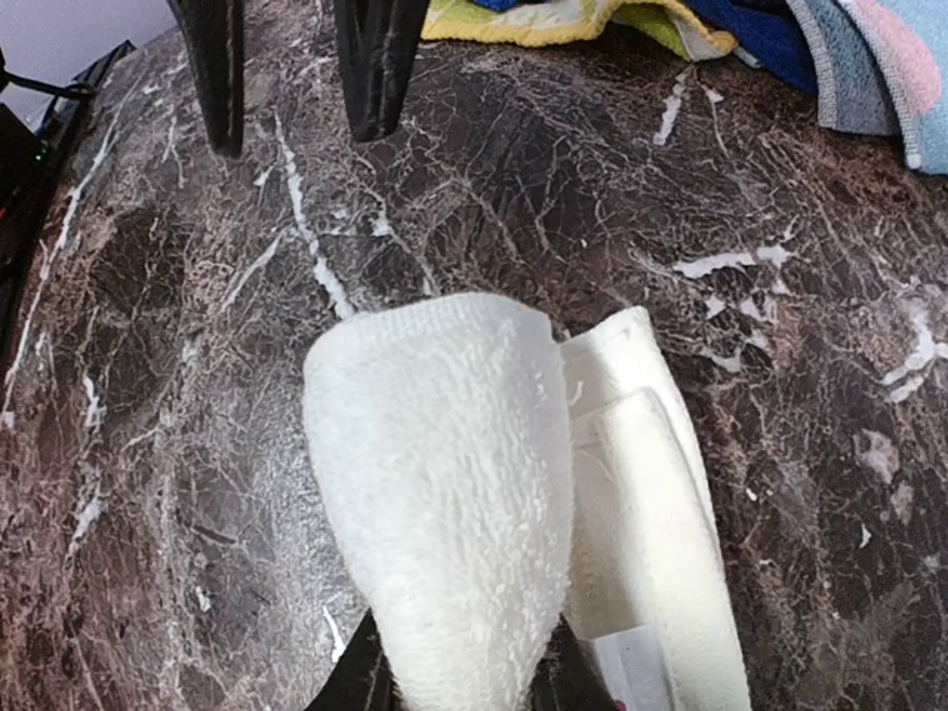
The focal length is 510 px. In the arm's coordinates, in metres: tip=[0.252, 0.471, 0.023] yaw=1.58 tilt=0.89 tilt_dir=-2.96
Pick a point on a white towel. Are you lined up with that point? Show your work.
White towel: at (436, 415)
Going straight down, the gripper lands at: (462, 613)
Gap right in the picture ≈ 0.004 m
Gap up in the picture ≈ 0.031 m
Picture right, in the arm's axes = (cos(yaw), sin(yaw)) = (cos(1.58), sin(1.58)) = (-0.009, 1.000)
Picture up, in the arm's axes = (-sin(yaw), cos(yaw)) = (-1.000, -0.009)
Move = gap right × picture right + gap up × picture up = 0.004 × (-0.009, 1.000) + 0.031 × (-1.000, -0.009) = (-0.031, 0.004) m
Target = tip + move = (0.252, 0.471) + (-0.031, 0.004) = (0.221, 0.475) m
Distance to move = √((-0.031)² + 0.004²) = 0.031 m
Lined up (within 0.02 m)? 0.031 ≥ 0.02, so no
